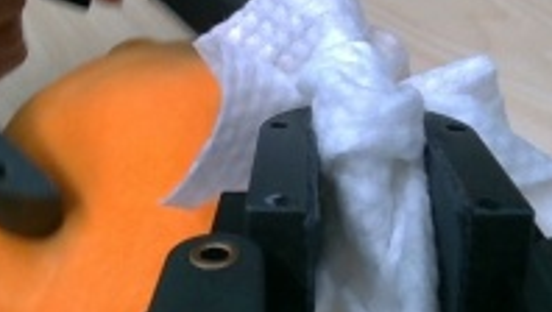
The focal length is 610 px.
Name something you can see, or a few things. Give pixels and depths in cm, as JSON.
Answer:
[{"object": "toy", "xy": [85, 185], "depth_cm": 12.0}, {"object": "crumpled white tissue", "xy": [324, 45], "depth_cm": 10.8}]

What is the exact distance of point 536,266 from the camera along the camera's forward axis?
0.06m

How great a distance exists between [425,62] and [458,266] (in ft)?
0.66

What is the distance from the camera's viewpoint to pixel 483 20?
0.884 ft

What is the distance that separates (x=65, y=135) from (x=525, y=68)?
0.19 metres

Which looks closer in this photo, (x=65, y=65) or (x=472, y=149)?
(x=472, y=149)

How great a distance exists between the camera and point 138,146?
11.6 centimetres

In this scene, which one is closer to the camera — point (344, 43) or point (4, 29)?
point (344, 43)

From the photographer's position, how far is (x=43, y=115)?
132mm

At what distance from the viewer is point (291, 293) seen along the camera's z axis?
7.4 cm

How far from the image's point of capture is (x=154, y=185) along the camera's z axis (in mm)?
111

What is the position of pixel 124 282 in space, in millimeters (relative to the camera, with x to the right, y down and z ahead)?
(-23, 20, 97)

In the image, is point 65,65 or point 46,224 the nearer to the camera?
point 46,224

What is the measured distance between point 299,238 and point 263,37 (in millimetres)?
60

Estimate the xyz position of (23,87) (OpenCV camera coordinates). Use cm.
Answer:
(-13.7, -3.8, 33.3)

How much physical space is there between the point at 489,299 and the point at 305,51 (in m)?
0.06

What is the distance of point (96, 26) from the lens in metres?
0.36

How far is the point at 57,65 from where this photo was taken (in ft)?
1.11
